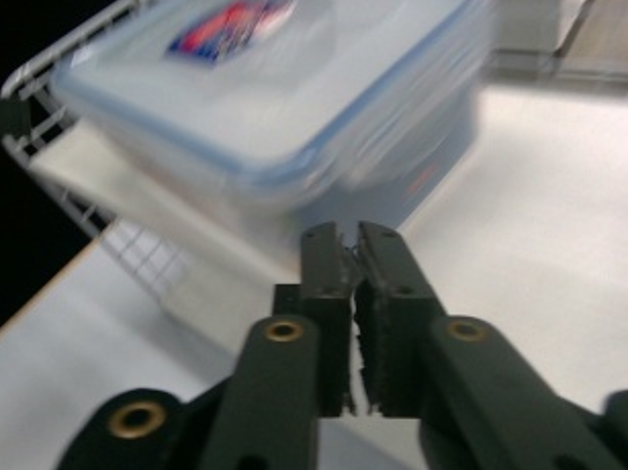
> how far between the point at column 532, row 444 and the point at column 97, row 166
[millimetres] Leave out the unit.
305
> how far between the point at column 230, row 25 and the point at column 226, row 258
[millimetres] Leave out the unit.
113
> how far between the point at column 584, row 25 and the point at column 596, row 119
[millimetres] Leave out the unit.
1798
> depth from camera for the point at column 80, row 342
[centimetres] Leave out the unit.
47.1
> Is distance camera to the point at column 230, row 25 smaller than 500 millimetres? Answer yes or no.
Yes.
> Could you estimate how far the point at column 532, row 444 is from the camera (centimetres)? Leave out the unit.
4.5
